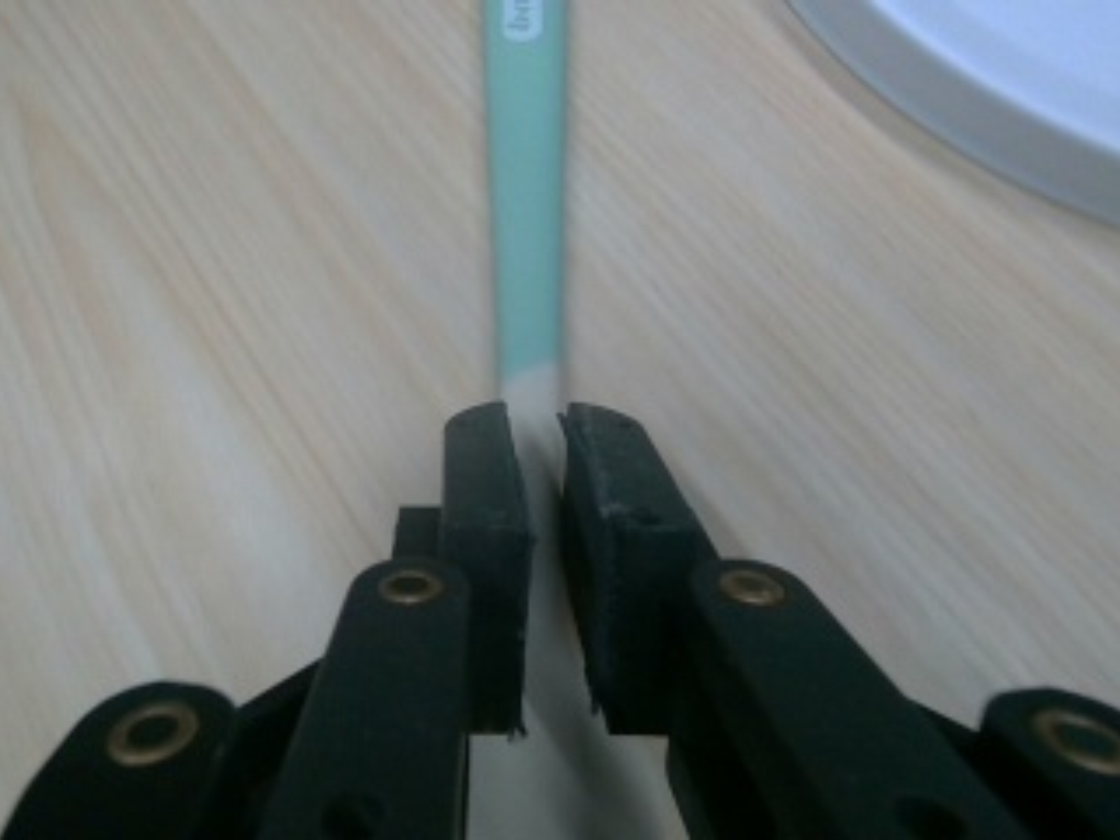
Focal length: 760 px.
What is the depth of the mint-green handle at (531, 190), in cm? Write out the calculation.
Actual size ≈ 1.2 cm
Endpoints: (491, 190), (561, 190)
Size in the image = 561 - 491 = 70 px
Depth = focal length × actual size / size in the image = 760 × 1.2 / 70 = 13.0 cm
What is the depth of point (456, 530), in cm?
7.4
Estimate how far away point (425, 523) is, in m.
0.088
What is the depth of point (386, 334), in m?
0.126
